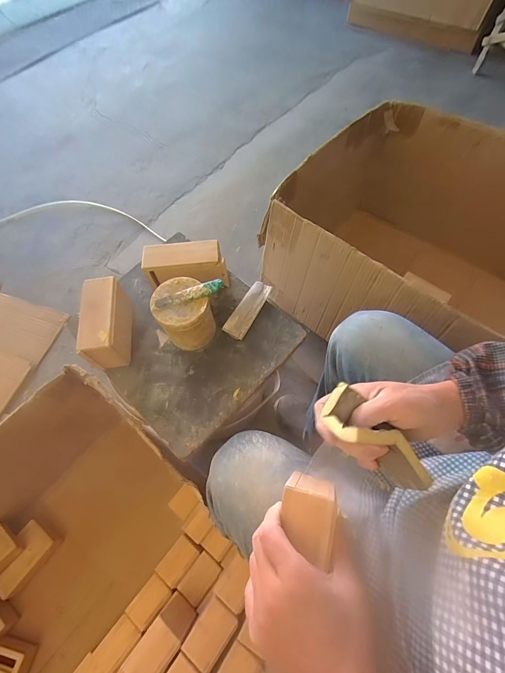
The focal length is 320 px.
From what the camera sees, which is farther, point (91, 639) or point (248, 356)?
point (91, 639)

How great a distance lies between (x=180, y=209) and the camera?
3.845 ft

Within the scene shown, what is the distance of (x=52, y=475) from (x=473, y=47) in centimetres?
183.2

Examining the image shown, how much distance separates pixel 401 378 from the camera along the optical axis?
42.5 cm

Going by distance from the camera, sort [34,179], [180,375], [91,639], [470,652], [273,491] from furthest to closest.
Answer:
[34,179] → [91,639] → [180,375] → [273,491] → [470,652]

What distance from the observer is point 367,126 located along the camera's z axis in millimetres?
749

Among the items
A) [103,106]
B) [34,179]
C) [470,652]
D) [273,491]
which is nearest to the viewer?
[470,652]

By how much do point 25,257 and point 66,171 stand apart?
40.0cm

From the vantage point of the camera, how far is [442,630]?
0.191m

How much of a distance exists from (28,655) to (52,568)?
145mm

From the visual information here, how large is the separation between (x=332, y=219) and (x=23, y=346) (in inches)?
40.49

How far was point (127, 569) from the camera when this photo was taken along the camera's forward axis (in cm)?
73.4

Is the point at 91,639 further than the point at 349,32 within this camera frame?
No

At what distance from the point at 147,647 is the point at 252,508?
0.316m

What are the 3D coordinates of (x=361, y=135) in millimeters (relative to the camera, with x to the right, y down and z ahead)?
(259, -478, 758)

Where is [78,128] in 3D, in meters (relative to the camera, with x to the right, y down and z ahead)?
(-0.752, -0.899, 1.380)

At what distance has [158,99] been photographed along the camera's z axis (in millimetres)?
1538

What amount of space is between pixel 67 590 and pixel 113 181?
130.7cm

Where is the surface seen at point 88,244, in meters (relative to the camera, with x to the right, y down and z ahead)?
(-0.575, -0.320, 1.118)

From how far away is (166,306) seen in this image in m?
0.455

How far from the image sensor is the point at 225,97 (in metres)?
1.338

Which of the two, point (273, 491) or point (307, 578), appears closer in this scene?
point (307, 578)

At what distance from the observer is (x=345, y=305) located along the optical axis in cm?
69.3
